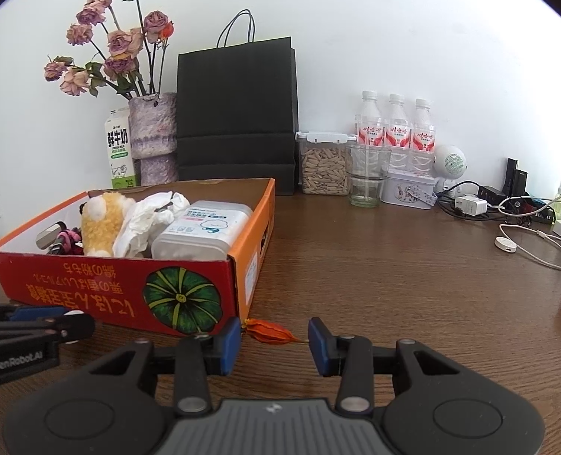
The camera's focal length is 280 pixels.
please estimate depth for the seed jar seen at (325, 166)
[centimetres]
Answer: 53.8
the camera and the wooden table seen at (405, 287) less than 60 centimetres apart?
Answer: yes
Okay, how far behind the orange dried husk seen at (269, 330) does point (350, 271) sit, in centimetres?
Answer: 13.9
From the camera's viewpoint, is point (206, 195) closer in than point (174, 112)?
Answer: yes
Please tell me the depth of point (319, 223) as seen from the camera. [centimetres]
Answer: 41.8
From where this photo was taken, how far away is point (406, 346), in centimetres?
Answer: 8.0
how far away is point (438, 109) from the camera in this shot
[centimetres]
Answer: 53.9
